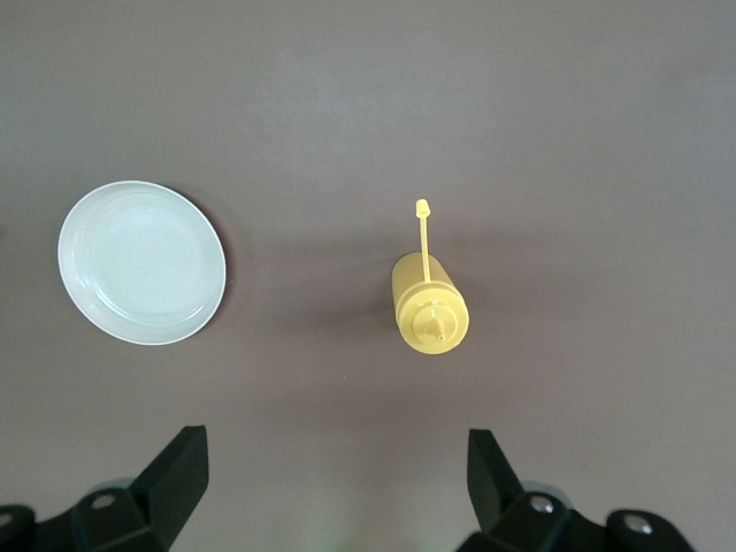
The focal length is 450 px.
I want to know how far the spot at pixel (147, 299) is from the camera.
Around 550 mm.
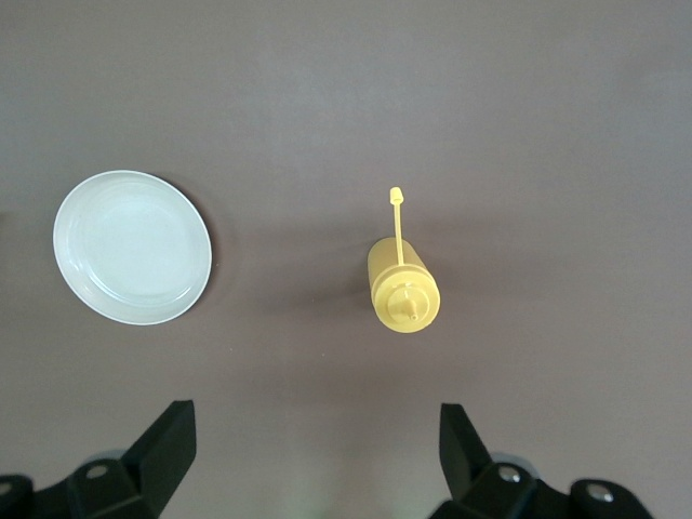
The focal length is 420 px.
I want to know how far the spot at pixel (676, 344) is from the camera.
Around 571 mm.
